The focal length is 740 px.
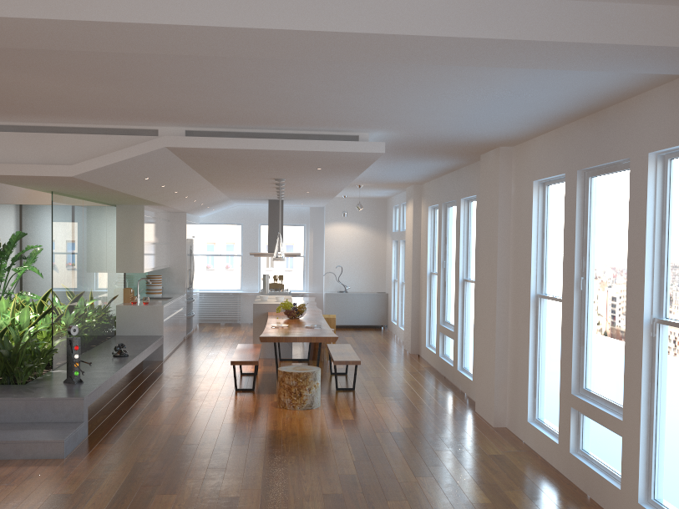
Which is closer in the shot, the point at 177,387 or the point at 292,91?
the point at 292,91

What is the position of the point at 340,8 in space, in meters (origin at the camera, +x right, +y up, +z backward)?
(0.00, 1.00, -3.03)

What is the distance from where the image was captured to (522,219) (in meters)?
6.73

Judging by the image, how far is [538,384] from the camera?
6.44 metres

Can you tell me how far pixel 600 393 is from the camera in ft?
17.0

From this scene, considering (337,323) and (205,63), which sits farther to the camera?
(337,323)

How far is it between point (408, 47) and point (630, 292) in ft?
7.63

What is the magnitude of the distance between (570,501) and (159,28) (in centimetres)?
403

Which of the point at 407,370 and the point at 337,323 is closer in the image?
the point at 407,370

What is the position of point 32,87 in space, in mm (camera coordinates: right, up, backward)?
(-1908, 1039, -4684)

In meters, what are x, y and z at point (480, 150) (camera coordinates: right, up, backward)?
(1.41, 1.04, -7.37)

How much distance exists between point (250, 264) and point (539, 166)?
10.4m

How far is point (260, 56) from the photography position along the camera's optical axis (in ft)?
11.4

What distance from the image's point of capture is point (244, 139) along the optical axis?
613 cm

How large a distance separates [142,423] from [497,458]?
338 centimetres

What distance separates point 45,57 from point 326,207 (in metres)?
11.7

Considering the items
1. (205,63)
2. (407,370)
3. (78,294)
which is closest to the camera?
(205,63)

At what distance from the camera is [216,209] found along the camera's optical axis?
14767 millimetres

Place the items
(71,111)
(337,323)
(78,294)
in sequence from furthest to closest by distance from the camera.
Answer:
(337,323)
(78,294)
(71,111)

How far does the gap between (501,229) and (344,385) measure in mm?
3136

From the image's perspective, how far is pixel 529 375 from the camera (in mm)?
6479

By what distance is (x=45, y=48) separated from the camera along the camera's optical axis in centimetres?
341

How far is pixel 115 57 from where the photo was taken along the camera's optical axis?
3875 millimetres
